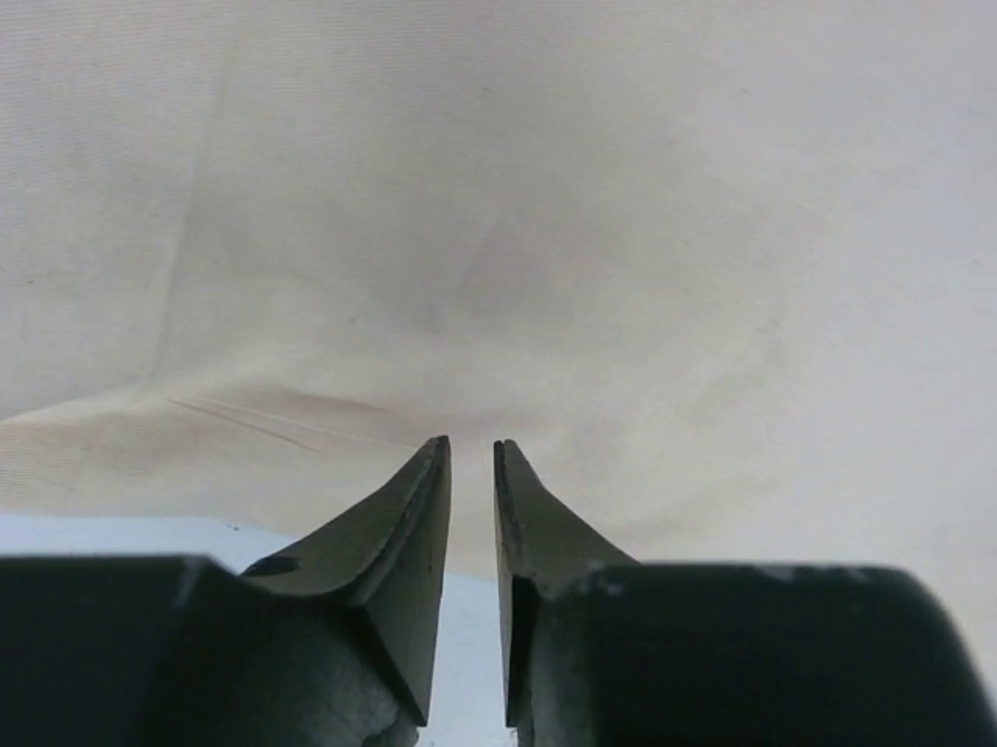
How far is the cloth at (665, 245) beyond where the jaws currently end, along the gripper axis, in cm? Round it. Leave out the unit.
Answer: 6
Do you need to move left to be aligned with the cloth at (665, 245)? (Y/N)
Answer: N
